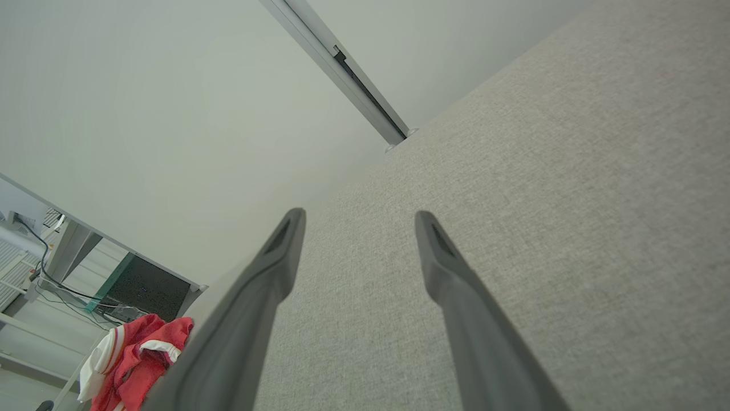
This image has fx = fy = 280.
Estimate the distance between the camera and the point at (628, 172). I need it in cm. Reply in plain English. -> The depth of the point at (628, 172) is 15.4 centimeters.
Is the gap between the camera and the point at (179, 330) smaller than 30 centimeters? -> No
Work out how far the point at (180, 247) is from the camera's viewpoint. I need it in cm. Reply in plain English. -> From where the picture was taken, the point at (180, 247) is about 98.6 centimeters away.
100 centimeters — is the point at (140, 285) closer than that to the camera? -> No
what is the distance from camera to the point at (83, 156) minus the distance to the point at (458, 165)
I need it in cm. Reply in plain English. -> The camera's distance to the point at (83, 156) is greater than its distance to the point at (458, 165) by 50.3 centimeters.
Estimate how far from the lens the point at (386, 115) is. I need it in cm. Reply in plain English. -> The depth of the point at (386, 115) is 67.8 centimeters.
